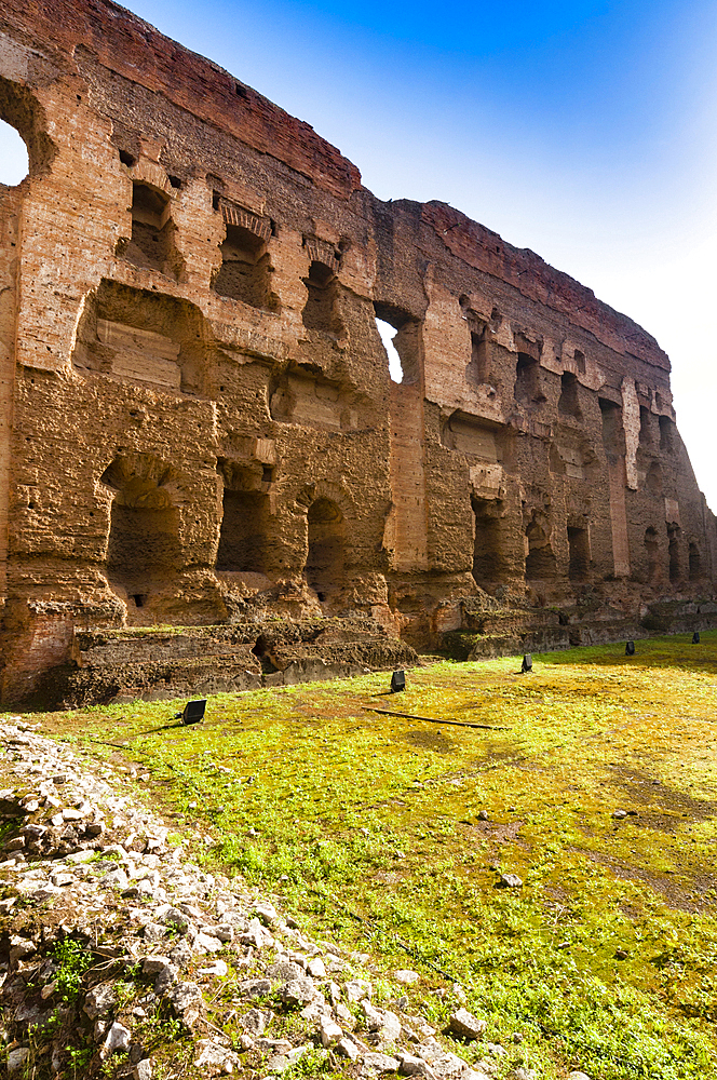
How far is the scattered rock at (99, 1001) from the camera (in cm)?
154.7
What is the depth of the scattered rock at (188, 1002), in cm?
152.0
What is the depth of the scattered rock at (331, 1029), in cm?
146.7
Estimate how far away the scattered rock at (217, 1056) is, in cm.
137.2
